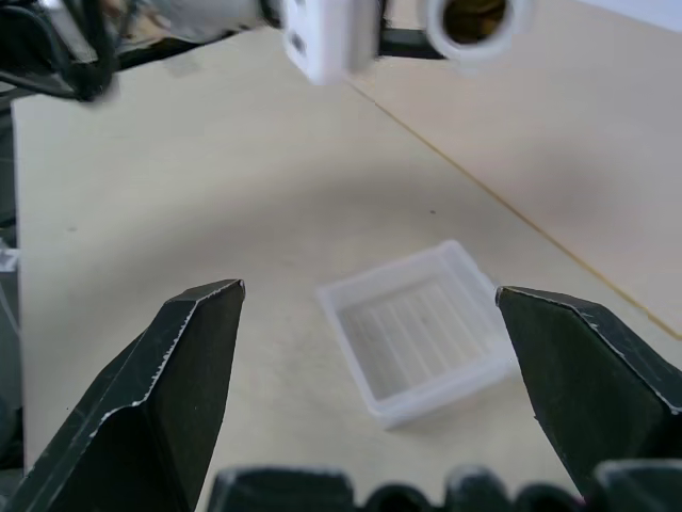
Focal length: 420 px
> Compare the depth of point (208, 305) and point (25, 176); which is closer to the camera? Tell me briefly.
Point (208, 305), by the look of it.
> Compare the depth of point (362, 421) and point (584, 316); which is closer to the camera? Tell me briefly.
Point (584, 316), by the look of it.
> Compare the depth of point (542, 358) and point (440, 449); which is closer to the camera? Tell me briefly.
Point (542, 358), by the look of it.
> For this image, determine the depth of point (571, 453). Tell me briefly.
It's 76 mm away.
